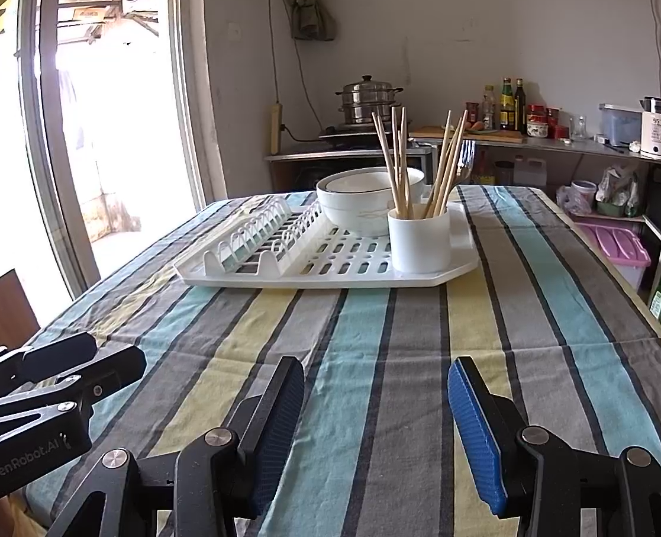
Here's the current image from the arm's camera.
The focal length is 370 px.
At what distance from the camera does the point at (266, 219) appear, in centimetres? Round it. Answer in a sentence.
Looking through the camera, the point at (266, 219) is about 66 centimetres away.

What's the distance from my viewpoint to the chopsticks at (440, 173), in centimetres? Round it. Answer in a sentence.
Seen from the camera, the chopsticks at (440, 173) lies at a depth of 40 centimetres.

